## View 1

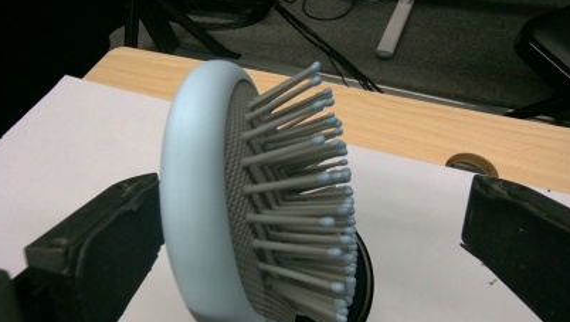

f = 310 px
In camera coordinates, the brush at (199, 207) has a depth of 5.4 centimetres.
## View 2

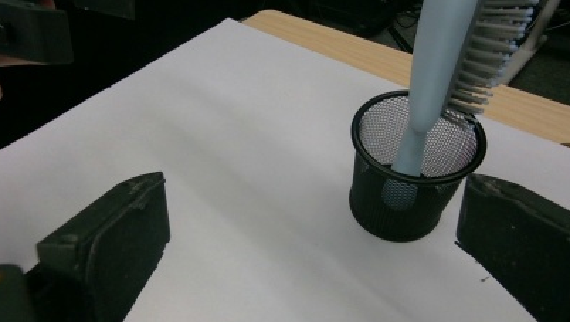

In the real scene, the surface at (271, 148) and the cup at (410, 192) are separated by 18.3 centimetres, point to point.
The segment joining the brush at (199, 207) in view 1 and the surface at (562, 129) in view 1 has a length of 41.0 centimetres.
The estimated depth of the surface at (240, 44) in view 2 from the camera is 50.7 centimetres.
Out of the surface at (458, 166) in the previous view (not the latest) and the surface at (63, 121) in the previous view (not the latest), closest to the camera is the surface at (458, 166) in the previous view (not the latest).
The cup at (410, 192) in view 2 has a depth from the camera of 20.8 centimetres.
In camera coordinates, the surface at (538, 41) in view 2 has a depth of 134.0 centimetres.
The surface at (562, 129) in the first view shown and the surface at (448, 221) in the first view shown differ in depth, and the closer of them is the surface at (448, 221) in the first view shown.
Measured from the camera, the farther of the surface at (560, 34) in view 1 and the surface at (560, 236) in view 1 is the surface at (560, 34) in view 1.
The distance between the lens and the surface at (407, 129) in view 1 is 34.9 centimetres.
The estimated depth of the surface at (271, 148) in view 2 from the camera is 35.6 centimetres.
